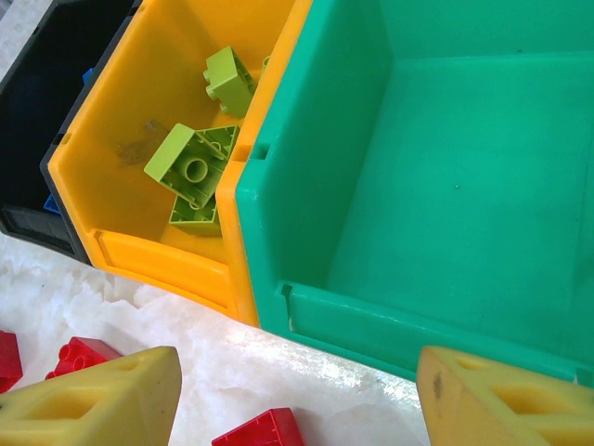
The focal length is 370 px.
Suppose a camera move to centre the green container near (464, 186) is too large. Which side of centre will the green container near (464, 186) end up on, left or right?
left
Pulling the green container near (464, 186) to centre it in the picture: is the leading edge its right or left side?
left
